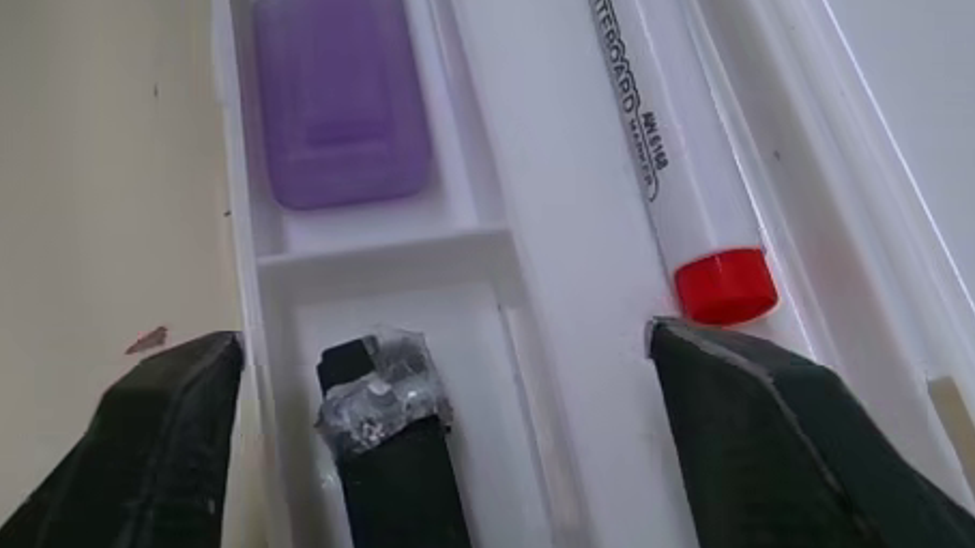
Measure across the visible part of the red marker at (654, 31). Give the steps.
Actual span ≈ 1.4 cm
Edge pixels: (601, 47), (686, 22)
Apparent span = √((686 - 601)² + (47 - 22)²) = 89 px
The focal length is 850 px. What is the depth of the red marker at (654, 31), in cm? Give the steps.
Distance from the camera = focal length · actual span / apparent span = 850 · 1.4 / 89 = 13.4 cm
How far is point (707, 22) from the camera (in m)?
0.15
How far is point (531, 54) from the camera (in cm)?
15.2
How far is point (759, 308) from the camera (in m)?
0.12
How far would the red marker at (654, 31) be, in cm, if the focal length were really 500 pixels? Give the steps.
Distance from the camera = focal length · actual span / apparent span = 500 · 1.4 / 89 = 7.9 cm
